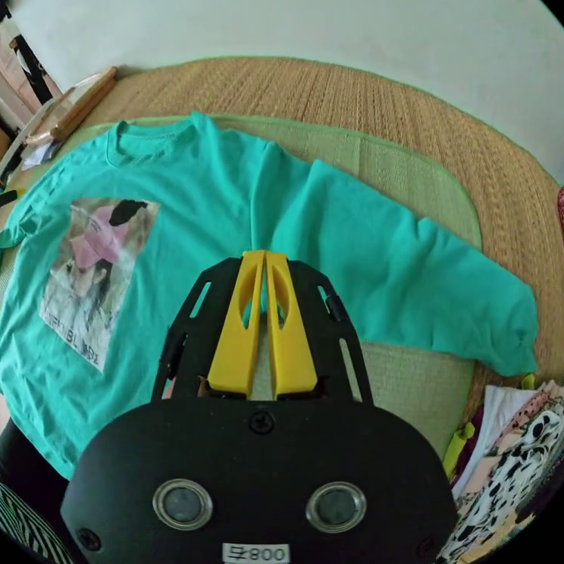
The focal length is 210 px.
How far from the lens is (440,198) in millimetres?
276

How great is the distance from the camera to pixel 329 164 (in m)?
0.290

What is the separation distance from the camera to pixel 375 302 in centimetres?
23.3

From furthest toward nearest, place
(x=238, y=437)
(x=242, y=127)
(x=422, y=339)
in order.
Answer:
(x=242, y=127)
(x=422, y=339)
(x=238, y=437)

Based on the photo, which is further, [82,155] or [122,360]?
[82,155]

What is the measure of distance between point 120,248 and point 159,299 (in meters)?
0.119

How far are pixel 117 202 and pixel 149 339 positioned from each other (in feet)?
0.833

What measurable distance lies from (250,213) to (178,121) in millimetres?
300

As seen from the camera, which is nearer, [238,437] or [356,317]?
[238,437]

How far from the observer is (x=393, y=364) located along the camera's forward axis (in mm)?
231

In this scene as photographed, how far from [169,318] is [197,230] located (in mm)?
124

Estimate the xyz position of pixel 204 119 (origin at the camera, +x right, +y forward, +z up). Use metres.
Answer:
(-0.135, 0.294, 0.290)

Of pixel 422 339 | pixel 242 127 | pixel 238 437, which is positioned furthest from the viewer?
pixel 242 127

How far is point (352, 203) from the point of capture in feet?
0.855

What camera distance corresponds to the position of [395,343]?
0.764ft

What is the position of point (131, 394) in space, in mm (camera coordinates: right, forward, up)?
(-199, 223, -160)

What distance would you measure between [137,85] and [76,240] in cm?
56.5

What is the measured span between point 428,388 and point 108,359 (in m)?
0.434

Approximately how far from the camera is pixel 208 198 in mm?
283

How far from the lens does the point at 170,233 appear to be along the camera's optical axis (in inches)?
10.80

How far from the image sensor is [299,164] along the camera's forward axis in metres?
0.284

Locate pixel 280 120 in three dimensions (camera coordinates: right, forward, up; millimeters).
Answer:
(2, 313, 286)

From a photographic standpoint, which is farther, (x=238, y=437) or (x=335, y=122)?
(x=335, y=122)
